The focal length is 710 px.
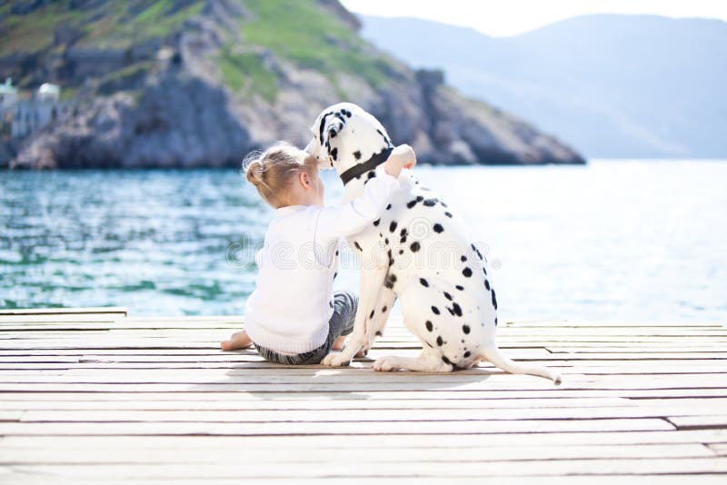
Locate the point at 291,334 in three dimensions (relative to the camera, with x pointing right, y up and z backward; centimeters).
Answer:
(-43, -55, -420)

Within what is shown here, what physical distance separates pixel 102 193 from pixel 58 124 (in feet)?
112

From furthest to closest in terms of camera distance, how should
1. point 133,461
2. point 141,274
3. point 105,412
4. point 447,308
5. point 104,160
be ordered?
point 104,160
point 141,274
point 447,308
point 105,412
point 133,461

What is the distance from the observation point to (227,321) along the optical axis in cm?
565

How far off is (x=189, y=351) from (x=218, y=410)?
4.26 feet

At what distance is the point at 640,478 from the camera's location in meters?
2.74

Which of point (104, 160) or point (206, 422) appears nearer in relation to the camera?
point (206, 422)

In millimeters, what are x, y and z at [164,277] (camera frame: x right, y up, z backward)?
(-4261, -751, -15180)

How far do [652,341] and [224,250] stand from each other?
1518 cm

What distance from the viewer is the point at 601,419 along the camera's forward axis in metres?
3.36

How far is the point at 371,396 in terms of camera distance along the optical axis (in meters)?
3.66

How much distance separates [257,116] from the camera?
72500 mm

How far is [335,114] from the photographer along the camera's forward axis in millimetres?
4238

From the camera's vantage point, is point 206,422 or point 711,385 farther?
point 711,385

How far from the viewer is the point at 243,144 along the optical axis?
228 feet

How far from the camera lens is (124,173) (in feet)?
197

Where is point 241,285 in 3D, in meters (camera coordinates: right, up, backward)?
(-2.57, -0.91, -14.89)

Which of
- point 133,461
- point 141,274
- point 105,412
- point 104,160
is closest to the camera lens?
point 133,461

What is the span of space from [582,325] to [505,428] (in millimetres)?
2657

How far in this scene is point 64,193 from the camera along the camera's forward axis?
3616 centimetres

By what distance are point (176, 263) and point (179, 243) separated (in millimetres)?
3343

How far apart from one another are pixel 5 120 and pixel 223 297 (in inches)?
2373
